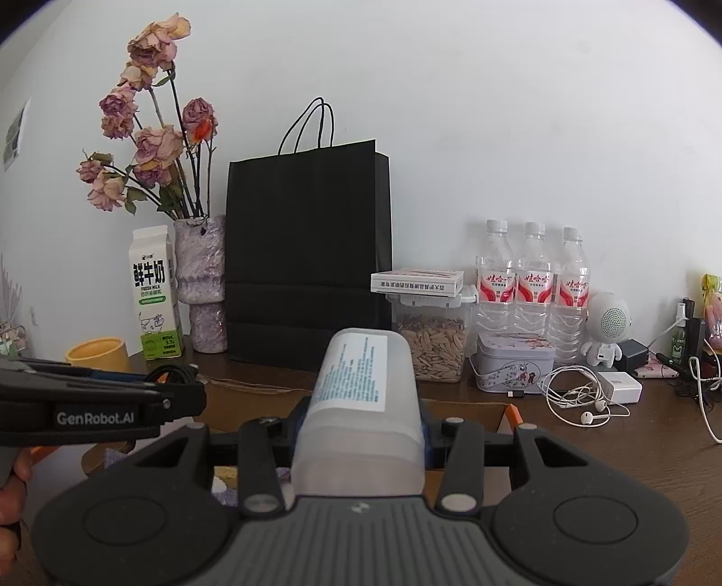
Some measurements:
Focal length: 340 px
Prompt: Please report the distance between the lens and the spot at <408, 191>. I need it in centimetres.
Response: 51

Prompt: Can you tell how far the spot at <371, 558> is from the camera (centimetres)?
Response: 4

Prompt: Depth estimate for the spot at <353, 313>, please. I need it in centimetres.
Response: 46

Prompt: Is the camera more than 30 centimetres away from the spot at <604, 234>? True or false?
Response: true

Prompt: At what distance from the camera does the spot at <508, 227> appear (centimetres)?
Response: 47

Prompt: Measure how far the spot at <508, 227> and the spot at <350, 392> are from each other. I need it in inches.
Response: 19

